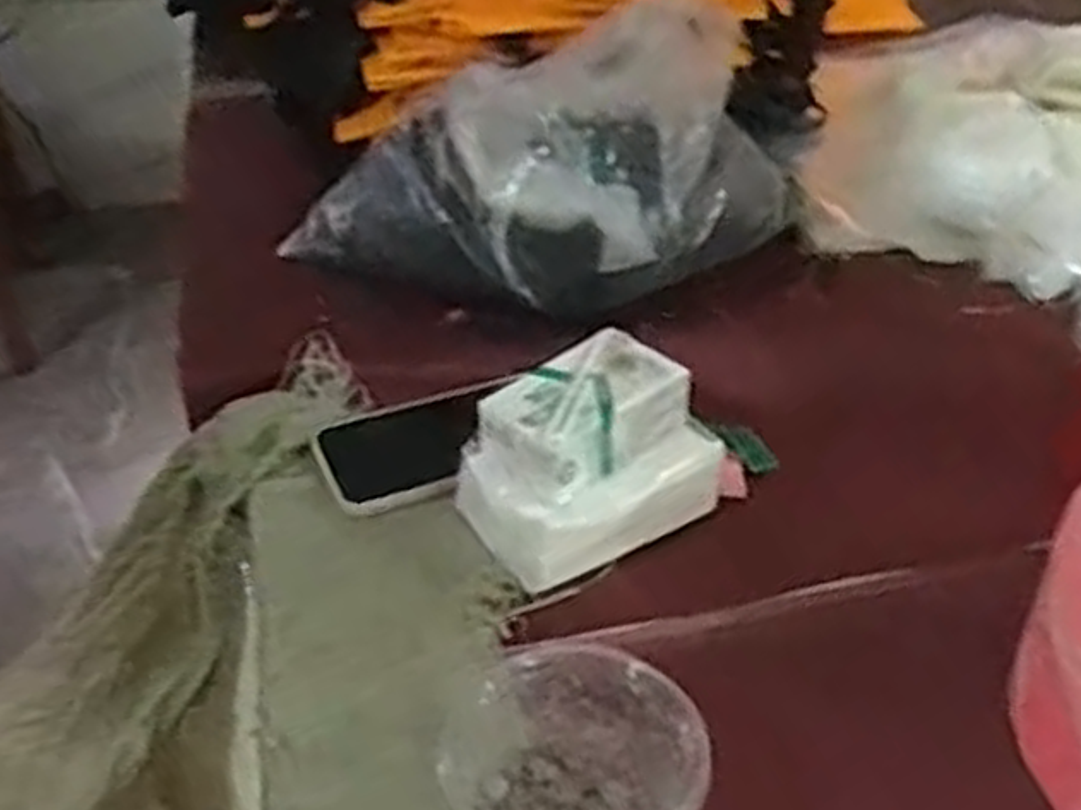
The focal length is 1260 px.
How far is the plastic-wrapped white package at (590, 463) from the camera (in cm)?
73.5
